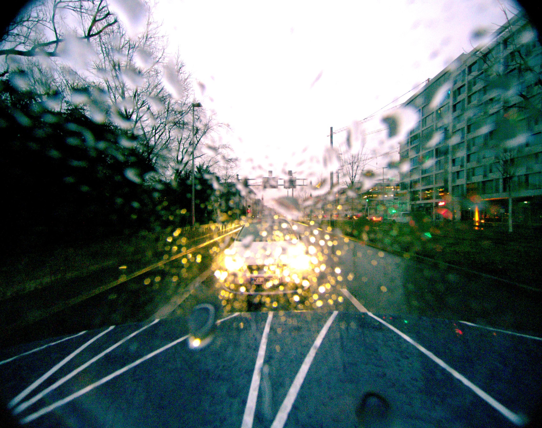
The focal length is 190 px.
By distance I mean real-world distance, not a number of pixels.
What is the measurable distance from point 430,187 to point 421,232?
4526 cm

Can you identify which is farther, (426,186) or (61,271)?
(426,186)

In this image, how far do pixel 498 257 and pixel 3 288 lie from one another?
12296 millimetres

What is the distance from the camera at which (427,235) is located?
1212cm

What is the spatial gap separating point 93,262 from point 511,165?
2445cm

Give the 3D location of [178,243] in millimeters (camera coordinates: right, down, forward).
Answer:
(-4570, 1363, 9327)

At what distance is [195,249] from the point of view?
9.17m

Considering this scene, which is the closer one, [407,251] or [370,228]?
[407,251]

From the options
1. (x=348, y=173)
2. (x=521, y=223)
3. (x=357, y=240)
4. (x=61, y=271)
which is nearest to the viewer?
(x=61, y=271)

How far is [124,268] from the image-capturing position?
5.86 m

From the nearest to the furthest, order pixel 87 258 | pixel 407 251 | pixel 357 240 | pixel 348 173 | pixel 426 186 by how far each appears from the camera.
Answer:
pixel 87 258 < pixel 407 251 < pixel 357 240 < pixel 348 173 < pixel 426 186

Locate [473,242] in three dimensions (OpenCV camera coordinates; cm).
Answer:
(981, 126, 929)

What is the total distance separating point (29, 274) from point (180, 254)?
14.4 ft

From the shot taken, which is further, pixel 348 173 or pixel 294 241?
pixel 348 173

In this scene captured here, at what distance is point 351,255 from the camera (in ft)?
24.4

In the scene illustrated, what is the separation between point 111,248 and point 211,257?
329 cm

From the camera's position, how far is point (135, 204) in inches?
313

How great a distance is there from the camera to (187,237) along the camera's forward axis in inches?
406

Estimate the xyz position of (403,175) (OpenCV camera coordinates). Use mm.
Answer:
(40025, -12522, 58040)

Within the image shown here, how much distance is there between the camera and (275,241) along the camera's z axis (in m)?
5.31

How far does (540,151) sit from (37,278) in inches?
1940

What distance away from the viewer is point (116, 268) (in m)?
5.64

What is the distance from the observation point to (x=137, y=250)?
6.47 m
